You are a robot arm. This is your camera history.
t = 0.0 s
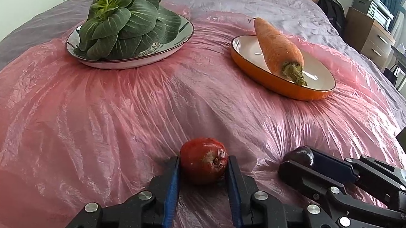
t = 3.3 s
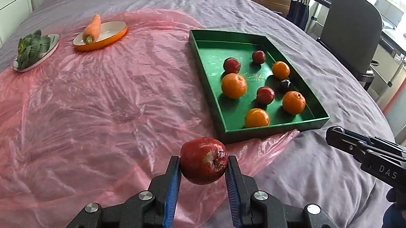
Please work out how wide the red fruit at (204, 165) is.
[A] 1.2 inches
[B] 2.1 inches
[A] 1.2 inches
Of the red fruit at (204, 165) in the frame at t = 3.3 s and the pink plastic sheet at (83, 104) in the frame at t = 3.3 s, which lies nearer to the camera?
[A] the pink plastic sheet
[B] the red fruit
[B] the red fruit
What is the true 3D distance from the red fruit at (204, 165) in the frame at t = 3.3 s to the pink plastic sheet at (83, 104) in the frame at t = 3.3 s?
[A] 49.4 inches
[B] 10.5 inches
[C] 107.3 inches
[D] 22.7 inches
[B] 10.5 inches
